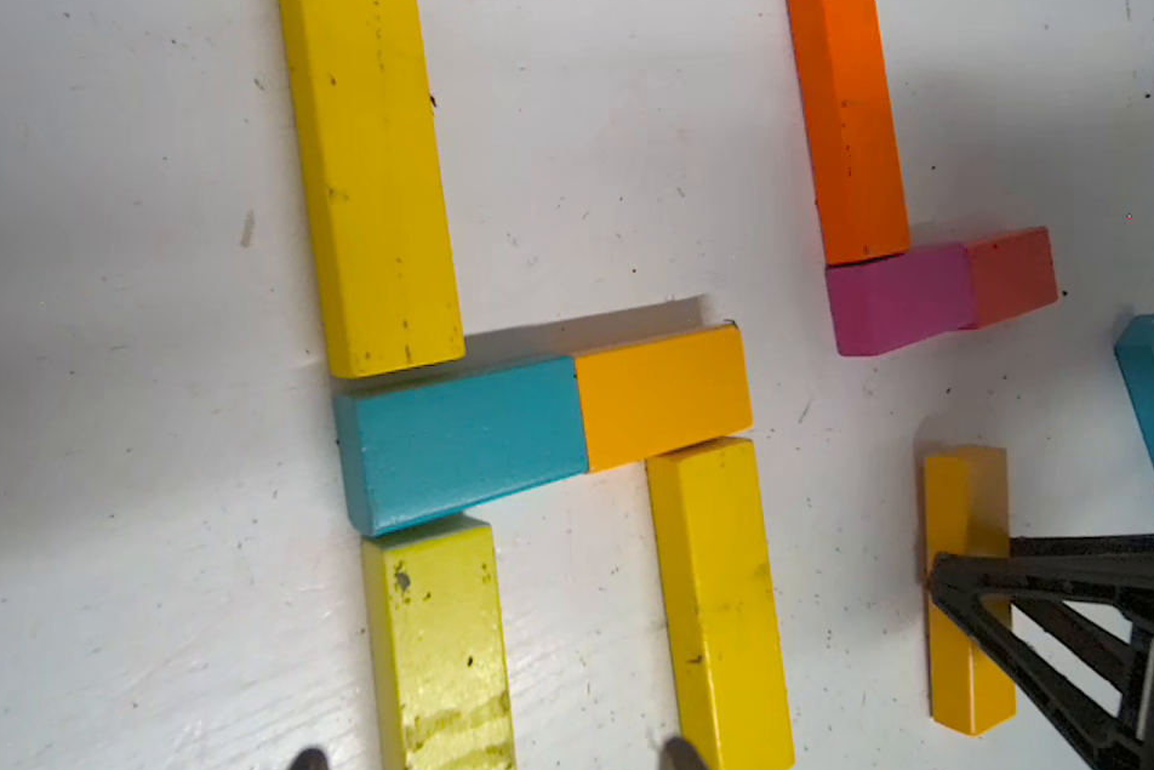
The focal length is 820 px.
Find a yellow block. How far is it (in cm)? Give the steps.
Position in the image: (350, 5)
Opposite edges: (302, 167), (437, 148)
Size in pixels = √((437 - 302)² + (167 - 148)²) = 136 px
True size ≈ 3.1 cm
Depth = focal length × true size / size in pixels = 820 × 3.1 / 136 = 18.7 cm
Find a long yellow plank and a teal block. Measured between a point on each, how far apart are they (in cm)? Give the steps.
Long yellow plank: pixel (706, 479), depth ≈ 22.8 cm
Teal block: pixel (447, 444), depth ≈ 18.9 cm
Difference across the image ≈ 7.2 cm
Depth difference = 22.8 - 18.9 = 3.9 cm
Straight-line distance = √(difference across the image² + depth difference²) = √(7.2² + 3.9²) = 8.2 cm
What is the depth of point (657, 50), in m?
0.25
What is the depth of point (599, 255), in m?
0.23
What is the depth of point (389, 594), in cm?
18.1
